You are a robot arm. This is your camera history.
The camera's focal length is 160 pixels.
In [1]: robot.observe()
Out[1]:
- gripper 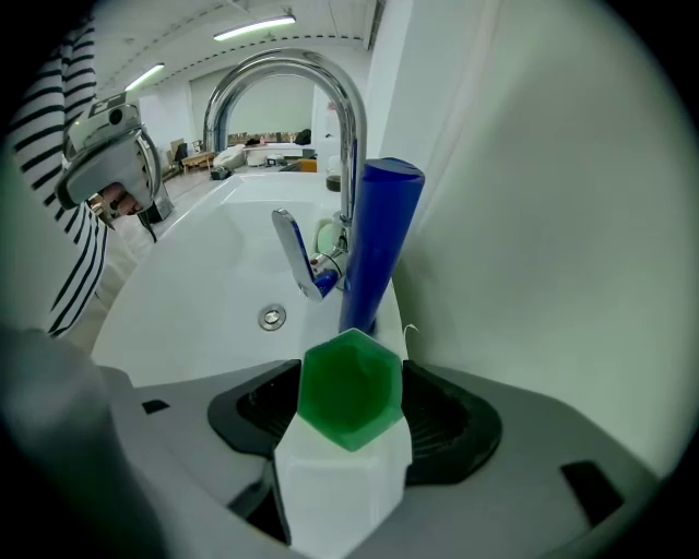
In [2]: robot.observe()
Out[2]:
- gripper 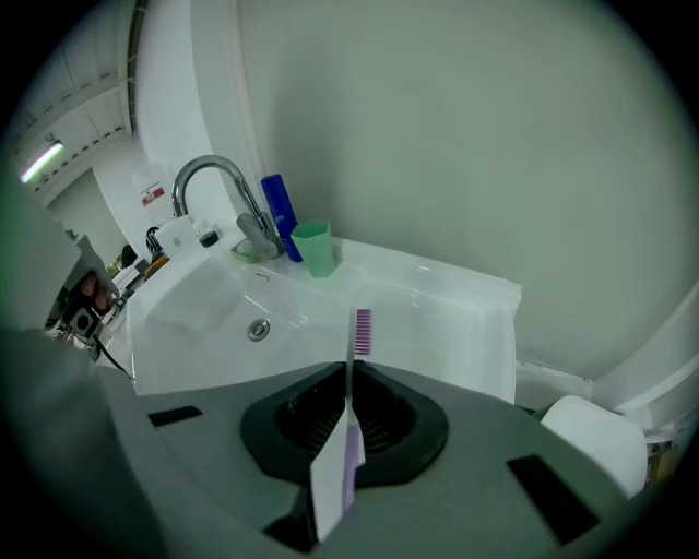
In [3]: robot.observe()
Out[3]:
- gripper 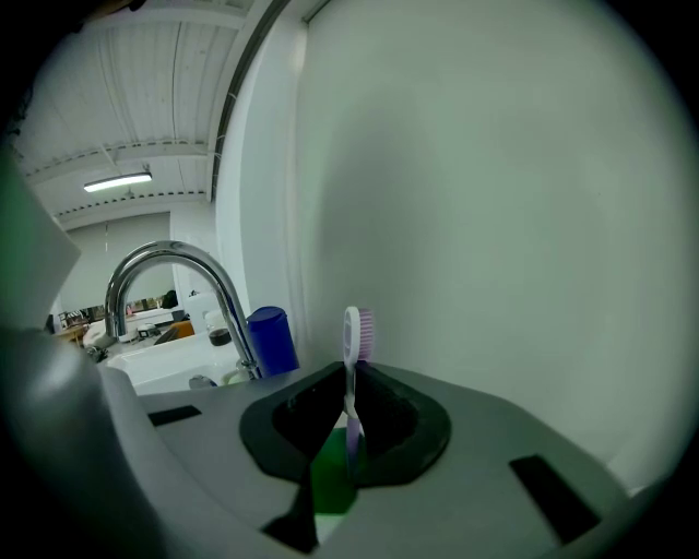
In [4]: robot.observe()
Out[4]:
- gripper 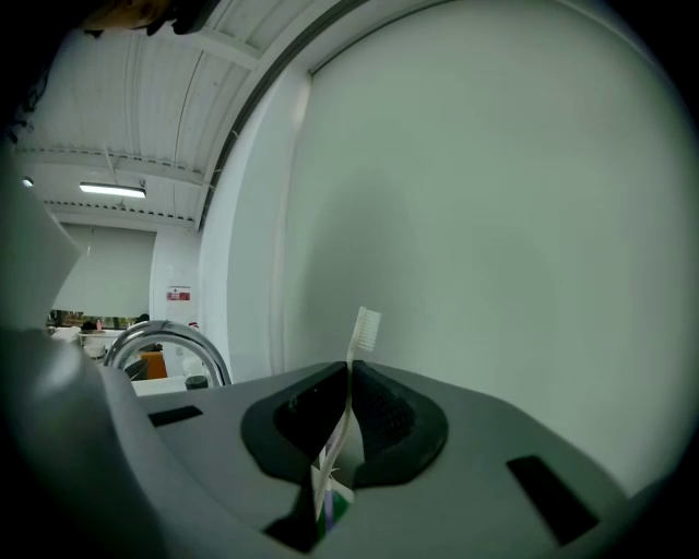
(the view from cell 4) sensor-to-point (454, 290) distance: 18.9 centimetres
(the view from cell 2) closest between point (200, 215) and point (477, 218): Point (477, 218)
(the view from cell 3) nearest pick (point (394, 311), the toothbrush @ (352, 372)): The toothbrush @ (352, 372)
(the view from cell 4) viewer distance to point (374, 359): 26.1 centimetres
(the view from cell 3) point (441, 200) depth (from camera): 17.9 centimetres
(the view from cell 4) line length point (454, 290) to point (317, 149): 53.5 centimetres
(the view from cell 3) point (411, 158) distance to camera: 19.5 centimetres
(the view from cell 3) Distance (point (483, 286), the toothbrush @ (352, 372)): 17.3 centimetres
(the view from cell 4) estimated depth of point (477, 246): 17.2 centimetres
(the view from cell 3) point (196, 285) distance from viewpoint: 101.5 centimetres
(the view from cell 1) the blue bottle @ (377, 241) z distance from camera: 7.7 centimetres
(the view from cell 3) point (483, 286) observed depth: 15.9 centimetres
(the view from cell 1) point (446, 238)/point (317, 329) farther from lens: Point (446, 238)
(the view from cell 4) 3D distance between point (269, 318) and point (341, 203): 37.1 centimetres
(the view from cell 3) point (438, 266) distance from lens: 19.8 centimetres
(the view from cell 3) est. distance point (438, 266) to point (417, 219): 7.0 centimetres
